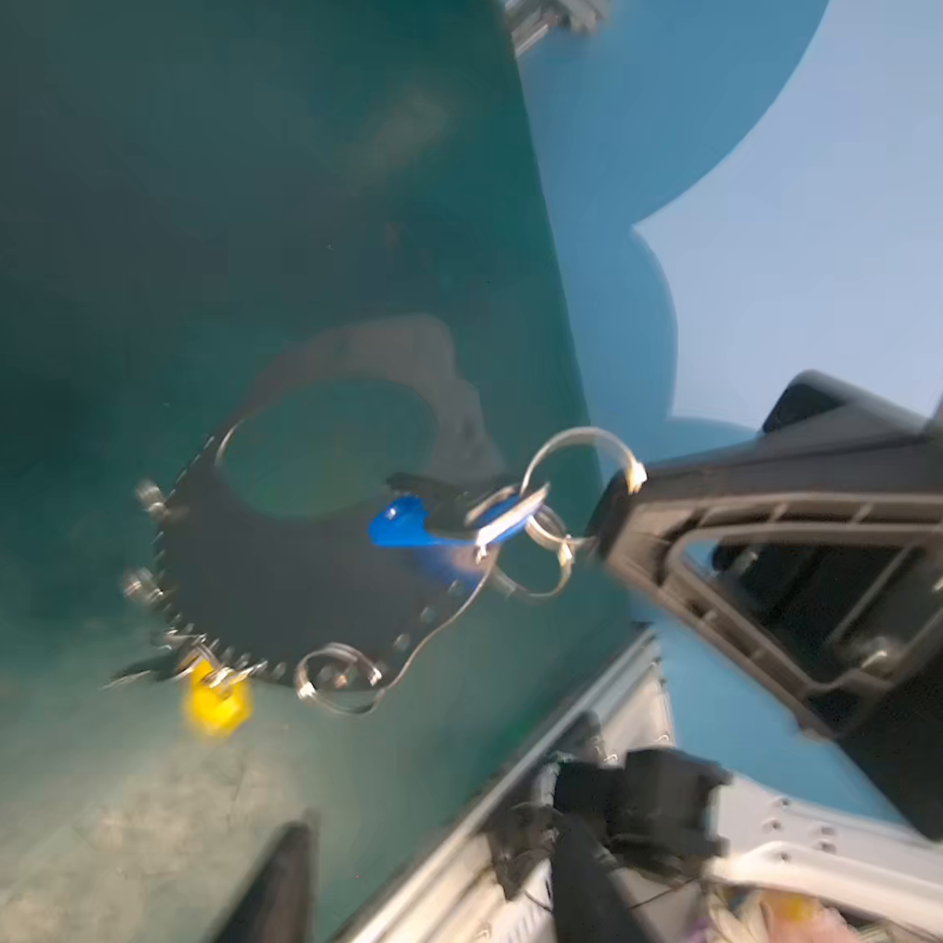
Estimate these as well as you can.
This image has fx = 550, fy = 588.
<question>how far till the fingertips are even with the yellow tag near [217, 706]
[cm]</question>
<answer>Approx. 16.6 cm.</answer>
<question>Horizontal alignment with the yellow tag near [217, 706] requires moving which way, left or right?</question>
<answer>Left.</answer>
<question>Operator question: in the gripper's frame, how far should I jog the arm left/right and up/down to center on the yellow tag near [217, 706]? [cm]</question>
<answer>10.9 cm left and 12.1 cm down.</answer>
